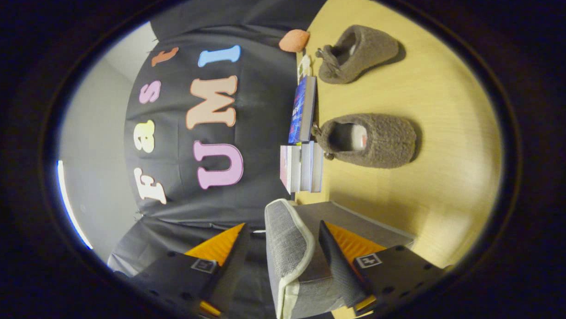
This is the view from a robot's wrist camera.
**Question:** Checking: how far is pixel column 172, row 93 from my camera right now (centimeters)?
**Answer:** about 69.2 cm

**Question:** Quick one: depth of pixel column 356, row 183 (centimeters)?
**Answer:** about 28.0 cm

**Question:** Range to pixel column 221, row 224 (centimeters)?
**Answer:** about 88.6 cm

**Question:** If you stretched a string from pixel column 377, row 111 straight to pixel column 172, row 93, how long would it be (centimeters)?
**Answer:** about 107.4 cm

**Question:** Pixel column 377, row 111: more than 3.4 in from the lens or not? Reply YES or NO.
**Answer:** YES

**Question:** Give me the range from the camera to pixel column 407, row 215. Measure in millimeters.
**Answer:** about 141 mm

